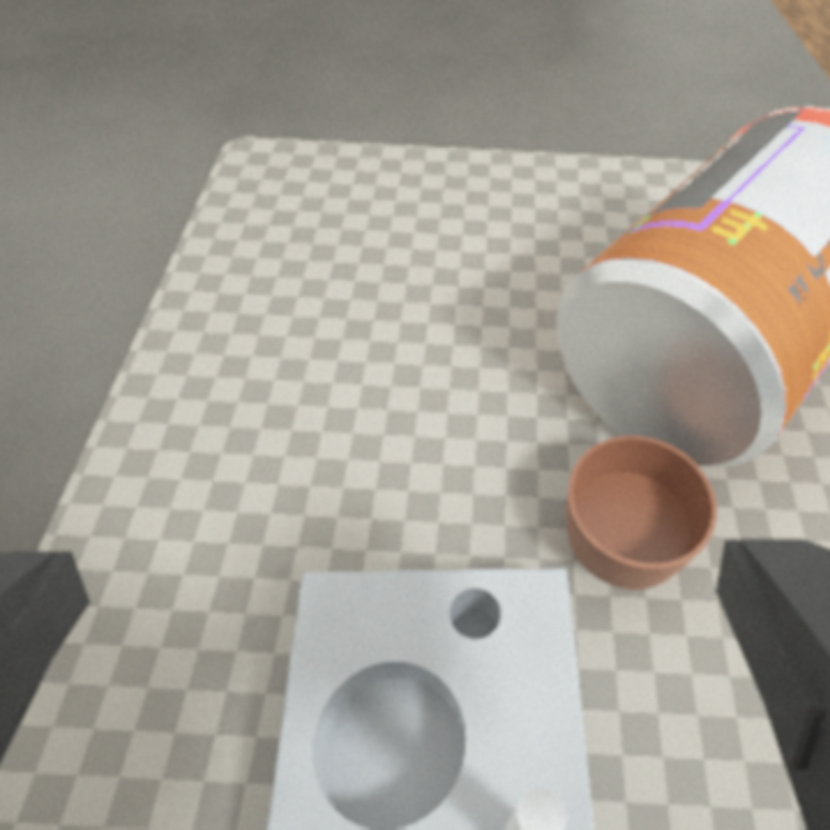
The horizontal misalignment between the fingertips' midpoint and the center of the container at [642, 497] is 8.1 cm.
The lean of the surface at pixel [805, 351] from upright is 32°.
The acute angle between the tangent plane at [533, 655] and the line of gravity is 90°.
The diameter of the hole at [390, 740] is 3.5 cm.
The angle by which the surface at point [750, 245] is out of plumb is 83°.
